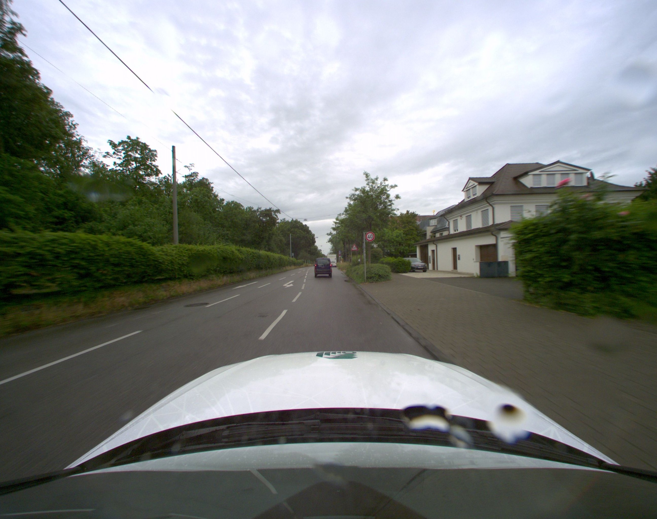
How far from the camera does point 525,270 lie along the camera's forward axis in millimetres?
7399

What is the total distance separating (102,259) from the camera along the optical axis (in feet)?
27.0

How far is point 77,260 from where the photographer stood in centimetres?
747

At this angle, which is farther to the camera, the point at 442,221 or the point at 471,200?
the point at 442,221

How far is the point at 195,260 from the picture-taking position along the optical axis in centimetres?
1408

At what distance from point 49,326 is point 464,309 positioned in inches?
433

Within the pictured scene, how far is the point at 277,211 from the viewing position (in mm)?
60330

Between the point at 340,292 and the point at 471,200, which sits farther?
the point at 471,200

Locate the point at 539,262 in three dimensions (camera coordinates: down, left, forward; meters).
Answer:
(0.13, -5.76, 6.87)

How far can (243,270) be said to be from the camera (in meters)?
22.6

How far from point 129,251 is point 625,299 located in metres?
14.8

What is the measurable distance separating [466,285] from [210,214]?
1529 inches

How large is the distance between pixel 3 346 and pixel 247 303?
562 centimetres

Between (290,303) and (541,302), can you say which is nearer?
(541,302)

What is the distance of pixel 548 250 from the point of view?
258 inches

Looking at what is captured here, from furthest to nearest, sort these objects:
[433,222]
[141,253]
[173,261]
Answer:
[433,222], [173,261], [141,253]

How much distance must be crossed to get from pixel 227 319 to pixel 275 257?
27.1 meters

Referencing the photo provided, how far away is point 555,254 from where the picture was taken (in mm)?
6448

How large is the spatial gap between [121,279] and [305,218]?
23.1 meters

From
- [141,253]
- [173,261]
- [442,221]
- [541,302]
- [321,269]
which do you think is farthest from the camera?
[442,221]

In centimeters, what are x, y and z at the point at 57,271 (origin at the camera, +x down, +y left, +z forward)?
(38, 787, 701)

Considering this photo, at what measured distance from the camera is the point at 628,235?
594cm

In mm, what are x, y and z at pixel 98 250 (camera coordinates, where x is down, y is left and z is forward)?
(-233, 7690, 8077)
